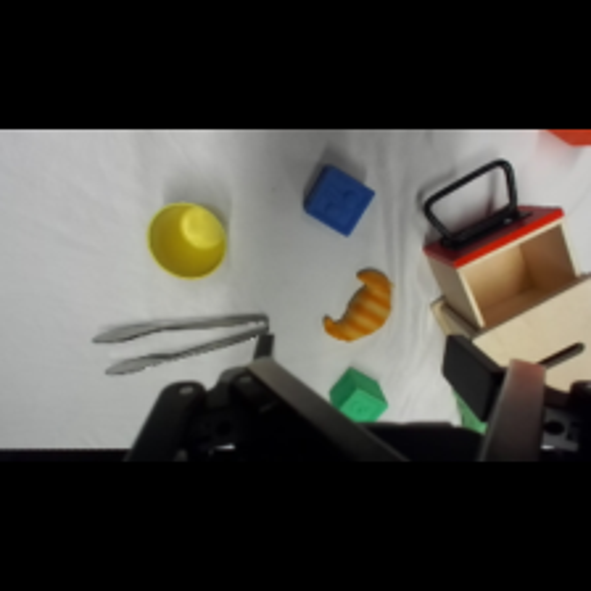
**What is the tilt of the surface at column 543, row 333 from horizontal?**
3 degrees.

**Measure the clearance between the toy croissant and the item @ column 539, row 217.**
0.057 metres.

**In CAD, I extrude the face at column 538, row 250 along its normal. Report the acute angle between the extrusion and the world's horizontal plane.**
2 degrees.

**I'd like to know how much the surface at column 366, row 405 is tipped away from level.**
2 degrees.

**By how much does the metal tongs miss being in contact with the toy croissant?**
0.081 metres.

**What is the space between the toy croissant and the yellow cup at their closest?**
0.164 metres.

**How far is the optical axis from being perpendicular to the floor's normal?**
69 degrees.

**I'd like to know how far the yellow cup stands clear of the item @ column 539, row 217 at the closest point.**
0.248 metres.

